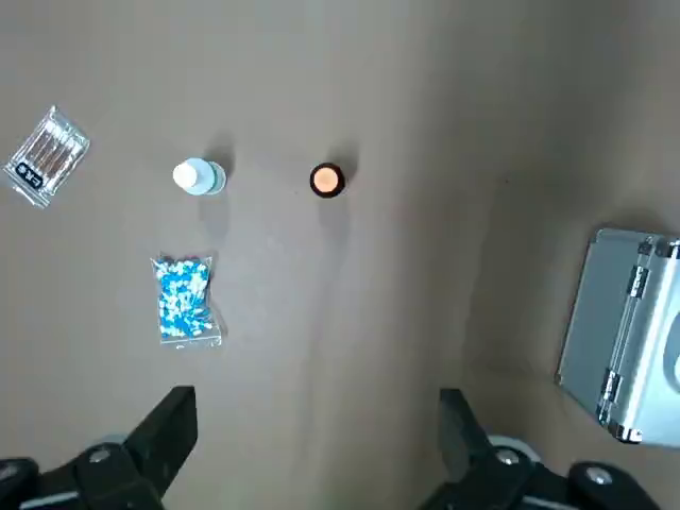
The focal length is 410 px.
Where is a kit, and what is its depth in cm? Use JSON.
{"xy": [627, 336], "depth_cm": 49.3}
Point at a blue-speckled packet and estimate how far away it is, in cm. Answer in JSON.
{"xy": [186, 299], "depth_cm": 60.9}
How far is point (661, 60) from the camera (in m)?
0.56
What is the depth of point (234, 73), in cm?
56.6
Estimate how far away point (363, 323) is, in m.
0.62
